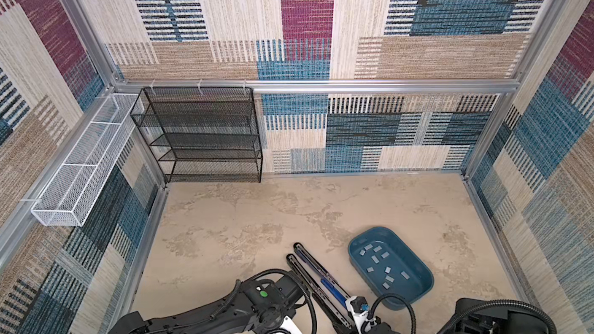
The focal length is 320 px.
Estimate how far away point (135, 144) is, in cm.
109.4
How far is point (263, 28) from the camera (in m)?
0.847
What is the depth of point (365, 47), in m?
0.898
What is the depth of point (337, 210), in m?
1.130
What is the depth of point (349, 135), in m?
1.142
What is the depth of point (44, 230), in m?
0.707
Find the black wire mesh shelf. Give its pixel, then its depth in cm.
(196, 134), 112.3 cm
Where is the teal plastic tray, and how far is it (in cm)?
(387, 262), 99.3 cm
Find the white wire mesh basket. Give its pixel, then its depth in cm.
(63, 200), 71.2 cm
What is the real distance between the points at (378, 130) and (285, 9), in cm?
50.4
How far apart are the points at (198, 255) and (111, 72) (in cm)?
58.9
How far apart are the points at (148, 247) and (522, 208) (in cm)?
118.9
